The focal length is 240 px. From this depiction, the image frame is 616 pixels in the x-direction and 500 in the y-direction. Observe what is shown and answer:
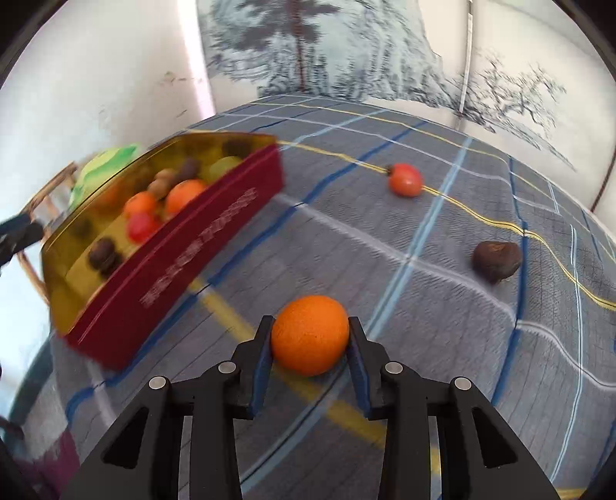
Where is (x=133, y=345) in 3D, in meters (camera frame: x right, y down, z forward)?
(-0.115, 0.056, 0.116)

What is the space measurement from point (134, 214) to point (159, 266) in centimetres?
9.3

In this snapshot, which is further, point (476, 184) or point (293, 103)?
point (293, 103)

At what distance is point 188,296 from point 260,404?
0.351ft

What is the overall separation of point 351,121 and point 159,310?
0.422m

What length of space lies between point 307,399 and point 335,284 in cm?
7.4

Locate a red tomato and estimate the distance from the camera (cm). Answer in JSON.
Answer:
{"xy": [404, 180], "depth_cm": 20.0}

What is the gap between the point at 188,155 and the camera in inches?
10.82

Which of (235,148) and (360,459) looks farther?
(235,148)

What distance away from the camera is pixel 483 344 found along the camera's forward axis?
4.42 inches

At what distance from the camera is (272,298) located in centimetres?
14.6

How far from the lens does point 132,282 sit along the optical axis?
11.0 centimetres

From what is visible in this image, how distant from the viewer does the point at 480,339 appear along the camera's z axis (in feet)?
0.377

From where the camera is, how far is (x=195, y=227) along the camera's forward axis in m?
0.146

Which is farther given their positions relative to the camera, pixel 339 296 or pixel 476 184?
pixel 476 184

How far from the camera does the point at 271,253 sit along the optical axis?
17.2 centimetres

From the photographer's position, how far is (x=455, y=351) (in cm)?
11.4

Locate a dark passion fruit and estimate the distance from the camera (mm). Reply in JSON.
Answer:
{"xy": [497, 260], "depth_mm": 130}

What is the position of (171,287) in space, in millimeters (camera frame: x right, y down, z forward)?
(-93, 18, 140)
